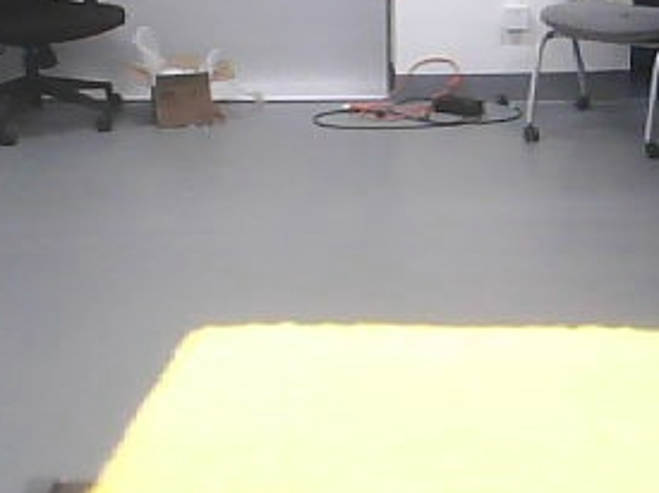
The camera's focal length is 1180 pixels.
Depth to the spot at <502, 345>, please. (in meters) About 0.10 meters
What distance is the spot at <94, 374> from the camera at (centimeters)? About 244 centimeters
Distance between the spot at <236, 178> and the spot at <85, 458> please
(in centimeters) About 163 centimeters
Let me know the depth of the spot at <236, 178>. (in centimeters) About 365 centimeters
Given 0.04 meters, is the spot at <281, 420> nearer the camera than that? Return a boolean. False
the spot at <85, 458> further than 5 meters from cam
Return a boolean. False
